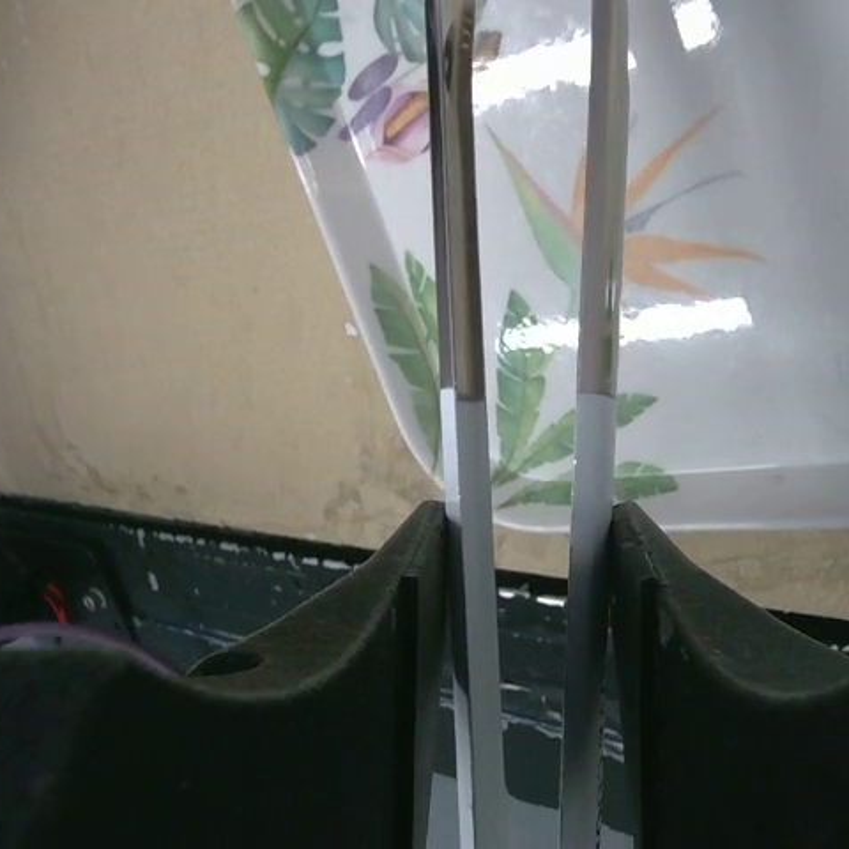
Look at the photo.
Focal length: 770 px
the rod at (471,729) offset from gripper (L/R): 0.010 metres left.
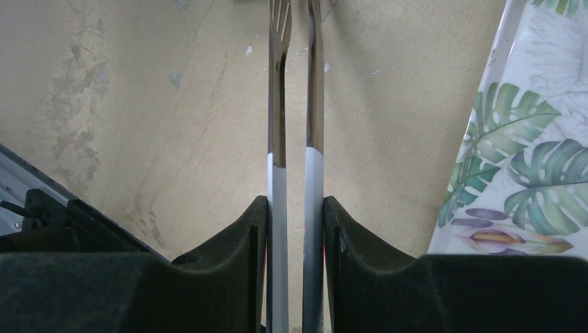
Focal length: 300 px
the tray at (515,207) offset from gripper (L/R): 0.135 metres right.
